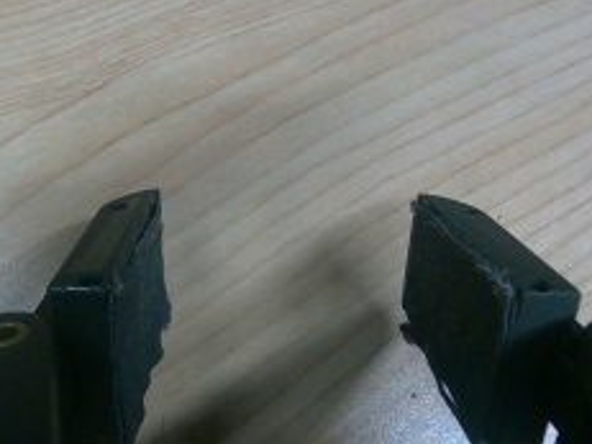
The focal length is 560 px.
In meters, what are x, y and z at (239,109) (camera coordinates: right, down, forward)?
(-0.013, -0.026, 0.126)

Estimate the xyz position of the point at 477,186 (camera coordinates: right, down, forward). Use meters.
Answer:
(0.041, -0.008, 0.132)

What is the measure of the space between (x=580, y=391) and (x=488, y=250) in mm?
21

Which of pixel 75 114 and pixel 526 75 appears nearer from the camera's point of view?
pixel 75 114

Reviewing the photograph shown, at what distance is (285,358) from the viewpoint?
106mm

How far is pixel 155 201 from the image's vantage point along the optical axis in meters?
0.09

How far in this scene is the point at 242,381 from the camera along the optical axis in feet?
0.34

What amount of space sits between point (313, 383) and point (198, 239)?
0.04m

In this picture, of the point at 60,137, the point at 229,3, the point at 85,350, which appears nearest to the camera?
the point at 85,350

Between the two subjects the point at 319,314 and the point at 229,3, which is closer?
the point at 319,314

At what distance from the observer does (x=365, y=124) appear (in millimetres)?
132

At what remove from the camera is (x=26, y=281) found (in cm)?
10.1

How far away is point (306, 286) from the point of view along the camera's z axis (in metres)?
0.11

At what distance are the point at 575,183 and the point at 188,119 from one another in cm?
9.2

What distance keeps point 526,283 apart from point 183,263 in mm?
63

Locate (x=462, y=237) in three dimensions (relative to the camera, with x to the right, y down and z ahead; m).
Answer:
(0.024, 0.002, 0.084)

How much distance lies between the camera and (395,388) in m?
0.11

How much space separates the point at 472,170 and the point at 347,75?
1.45 inches

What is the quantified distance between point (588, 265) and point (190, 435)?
9.3 cm

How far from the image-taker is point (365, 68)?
0.14 metres

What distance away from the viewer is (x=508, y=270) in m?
0.07

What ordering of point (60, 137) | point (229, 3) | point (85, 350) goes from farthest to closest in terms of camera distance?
point (229, 3) > point (60, 137) > point (85, 350)

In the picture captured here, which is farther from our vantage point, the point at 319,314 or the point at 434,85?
the point at 434,85
